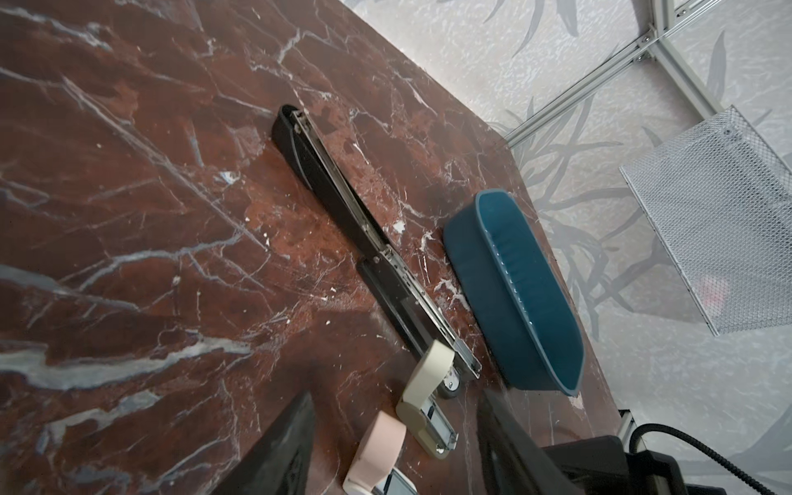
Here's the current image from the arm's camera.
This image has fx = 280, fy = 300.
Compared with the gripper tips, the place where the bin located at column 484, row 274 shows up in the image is higher.
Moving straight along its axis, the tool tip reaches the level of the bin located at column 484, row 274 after 21 centimeters.
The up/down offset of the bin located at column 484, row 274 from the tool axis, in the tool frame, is 8 centimeters down.
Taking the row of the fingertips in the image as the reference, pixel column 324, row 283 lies above it.
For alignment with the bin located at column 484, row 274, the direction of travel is right.
